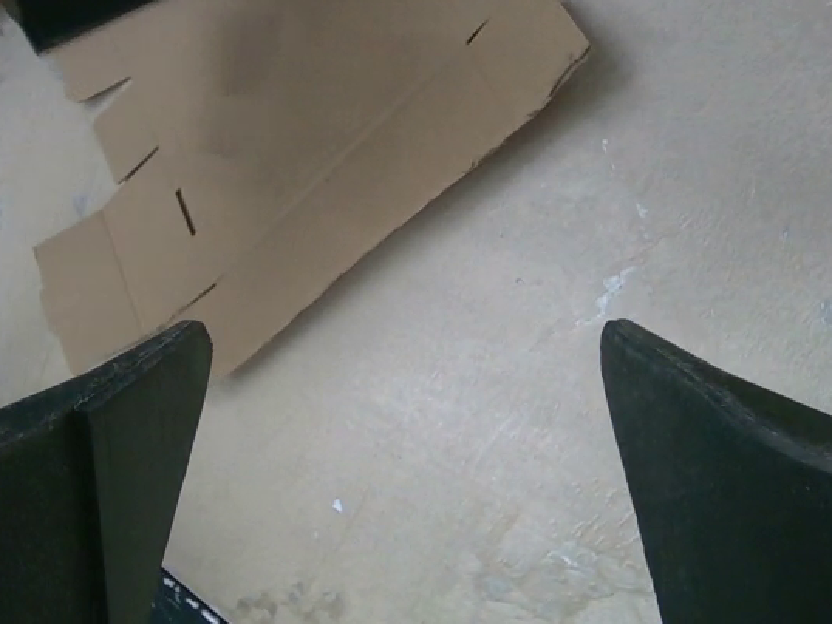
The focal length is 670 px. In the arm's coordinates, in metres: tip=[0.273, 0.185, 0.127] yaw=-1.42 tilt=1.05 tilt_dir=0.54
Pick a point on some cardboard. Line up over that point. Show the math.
Cardboard: pixel (371, 40)
Going straight down, the gripper lands at: (580, 314)
Gap right in the picture ~ -0.091 m
Gap up in the picture ~ 0.119 m
Picture right, in the arm's axes = (cos(yaw), sin(yaw)) = (cos(-1.42), sin(-1.42)) = (0.150, -0.989)
Picture up, in the arm's axes = (-sin(yaw), cos(yaw)) = (0.989, 0.150)
Move = gap right * picture right + gap up * picture up = -0.091 * (0.150, -0.989) + 0.119 * (0.989, 0.150) = (0.104, 0.108) m
Goal = tip + move = (0.273, 0.185) + (0.104, 0.108) = (0.377, 0.293) m
Length of the move = sqrt(0.104**2 + 0.108**2) = 0.150 m
Already lined up (within 0.02 m)? 0.150 >= 0.02, so no
